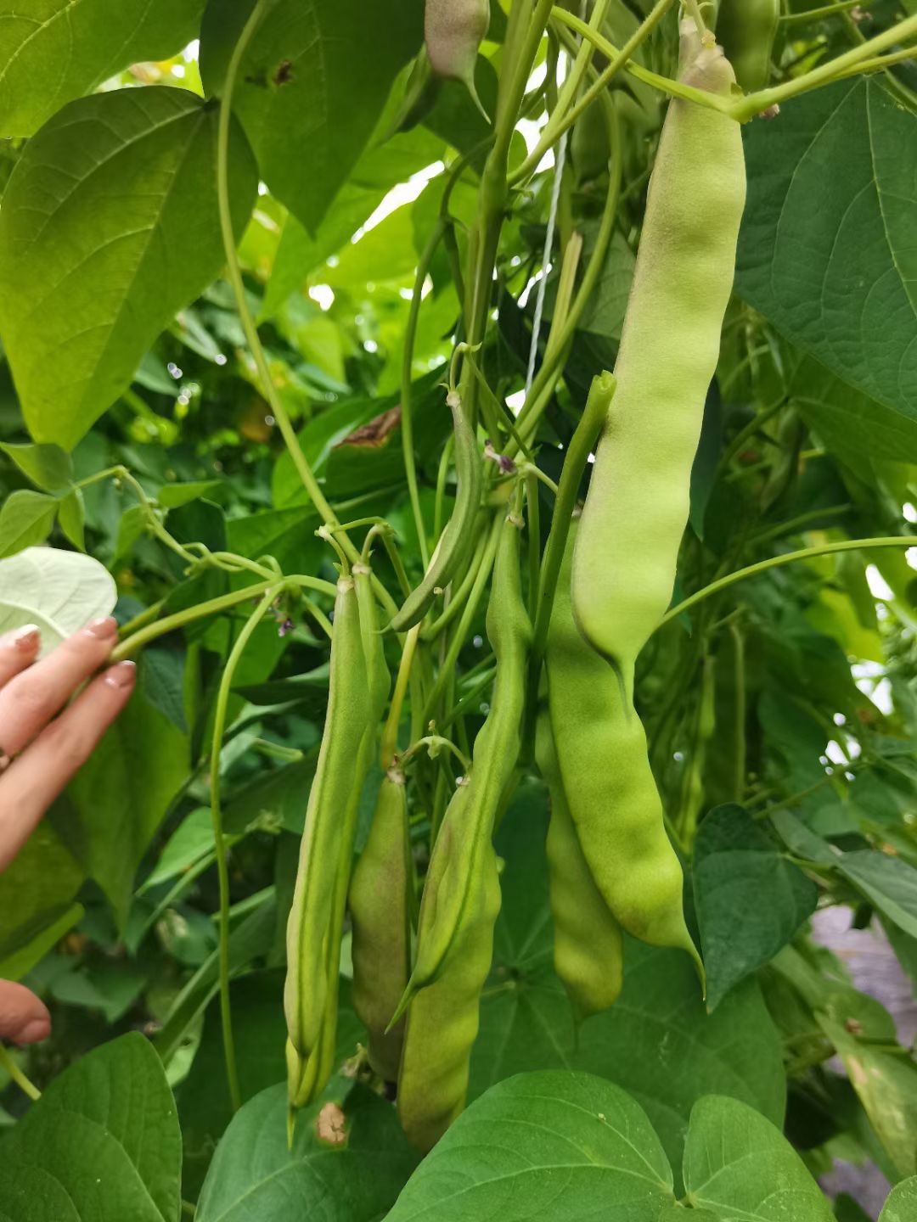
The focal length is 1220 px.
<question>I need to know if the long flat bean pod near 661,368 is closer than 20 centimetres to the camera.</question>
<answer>No.</answer>
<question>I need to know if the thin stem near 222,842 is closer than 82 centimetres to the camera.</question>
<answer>Yes.</answer>
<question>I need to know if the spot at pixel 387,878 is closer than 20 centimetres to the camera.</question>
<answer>No.</answer>
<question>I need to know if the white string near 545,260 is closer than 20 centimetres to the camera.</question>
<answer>No.</answer>
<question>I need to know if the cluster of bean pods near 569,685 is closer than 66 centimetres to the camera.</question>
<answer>Yes.</answer>
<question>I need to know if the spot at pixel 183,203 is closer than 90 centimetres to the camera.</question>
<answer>Yes.</answer>
